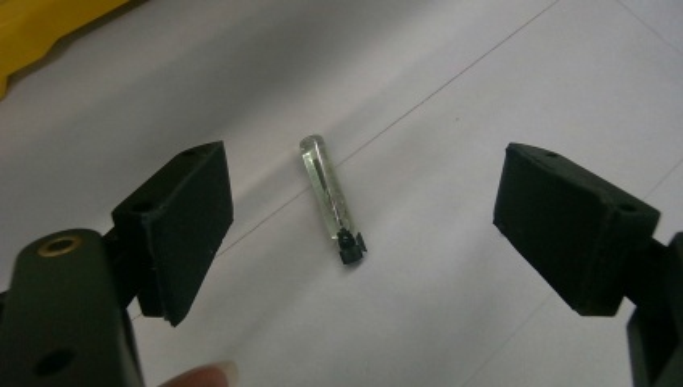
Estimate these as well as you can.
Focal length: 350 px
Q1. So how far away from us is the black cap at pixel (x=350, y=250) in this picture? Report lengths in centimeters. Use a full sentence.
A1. The black cap at pixel (x=350, y=250) is at a depth of 12.9 centimeters.

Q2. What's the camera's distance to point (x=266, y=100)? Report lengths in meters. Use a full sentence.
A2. Seen from the camera, point (x=266, y=100) lies at a depth of 0.151 meters.

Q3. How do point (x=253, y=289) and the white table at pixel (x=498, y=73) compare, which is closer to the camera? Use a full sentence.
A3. Between point (x=253, y=289) and the white table at pixel (x=498, y=73), the lens is nearest to point (x=253, y=289).

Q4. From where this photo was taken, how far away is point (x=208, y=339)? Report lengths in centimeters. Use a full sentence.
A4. Point (x=208, y=339) lies at roughly 12.3 centimeters from the camera.

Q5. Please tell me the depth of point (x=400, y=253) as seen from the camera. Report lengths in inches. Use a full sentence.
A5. Relative to the camera, point (x=400, y=253) sits at a depth of 5.3 inches.

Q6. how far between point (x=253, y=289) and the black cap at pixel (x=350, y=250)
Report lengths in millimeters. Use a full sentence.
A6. In the real scene, point (x=253, y=289) and the black cap at pixel (x=350, y=250) are separated by 38 millimeters, point to point.

